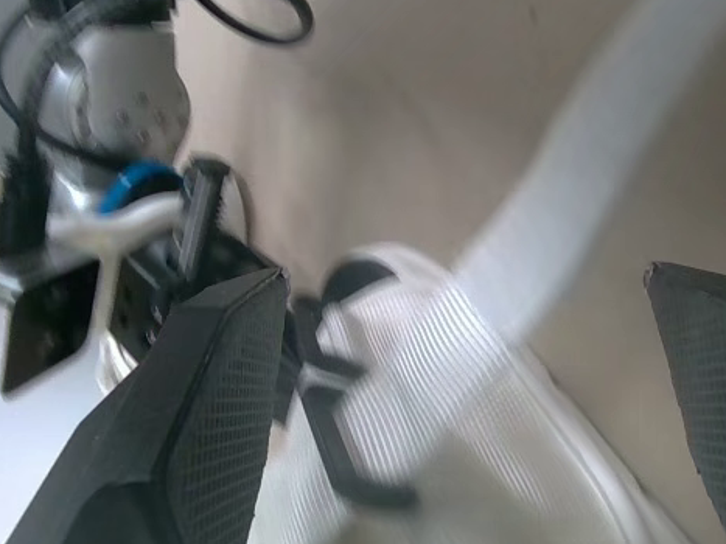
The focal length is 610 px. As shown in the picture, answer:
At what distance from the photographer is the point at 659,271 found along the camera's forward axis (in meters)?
0.098

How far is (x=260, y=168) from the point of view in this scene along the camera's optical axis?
389mm

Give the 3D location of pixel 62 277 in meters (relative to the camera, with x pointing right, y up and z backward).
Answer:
(-0.095, -0.002, -0.204)

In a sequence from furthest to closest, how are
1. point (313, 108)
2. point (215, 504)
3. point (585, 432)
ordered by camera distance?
point (313, 108) > point (585, 432) > point (215, 504)

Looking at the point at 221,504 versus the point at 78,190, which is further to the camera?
the point at 78,190

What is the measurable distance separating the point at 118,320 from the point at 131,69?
0.367 feet

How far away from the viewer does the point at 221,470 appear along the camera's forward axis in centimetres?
7.2

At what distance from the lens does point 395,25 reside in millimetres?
259

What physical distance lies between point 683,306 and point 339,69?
0.244 meters

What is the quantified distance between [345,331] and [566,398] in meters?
0.085

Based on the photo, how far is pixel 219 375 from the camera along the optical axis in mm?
71

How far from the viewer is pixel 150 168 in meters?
0.275

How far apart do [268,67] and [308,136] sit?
0.236ft

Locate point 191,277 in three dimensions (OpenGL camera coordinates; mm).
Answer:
(-61, -2, -227)

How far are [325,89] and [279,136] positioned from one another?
0.061 metres

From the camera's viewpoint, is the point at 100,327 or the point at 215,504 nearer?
the point at 215,504

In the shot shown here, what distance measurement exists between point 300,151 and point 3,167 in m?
0.164

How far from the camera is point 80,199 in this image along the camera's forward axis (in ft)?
0.910

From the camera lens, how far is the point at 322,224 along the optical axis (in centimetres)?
31.7

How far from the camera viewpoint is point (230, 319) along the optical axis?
7.7 centimetres

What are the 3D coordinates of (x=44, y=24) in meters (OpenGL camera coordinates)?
(-0.133, 0.104, -0.267)

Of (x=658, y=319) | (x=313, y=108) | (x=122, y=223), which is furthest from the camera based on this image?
(x=313, y=108)

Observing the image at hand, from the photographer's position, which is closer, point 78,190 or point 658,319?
point 658,319
